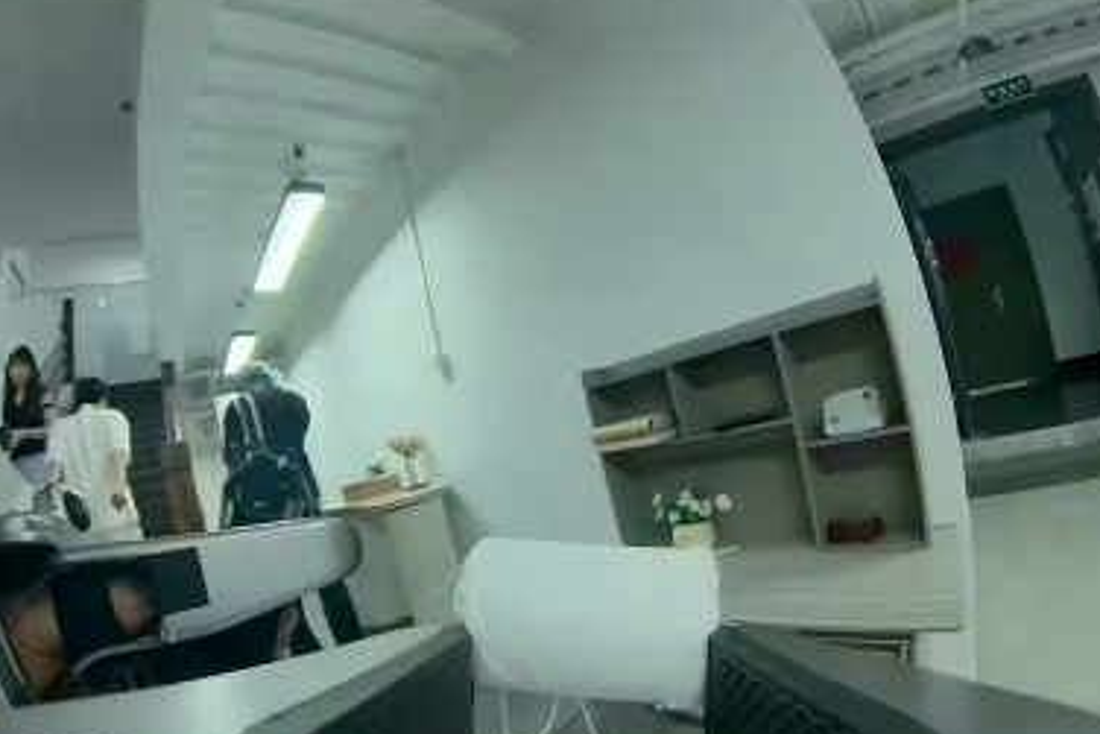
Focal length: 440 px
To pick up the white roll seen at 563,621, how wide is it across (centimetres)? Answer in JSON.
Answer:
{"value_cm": 3}
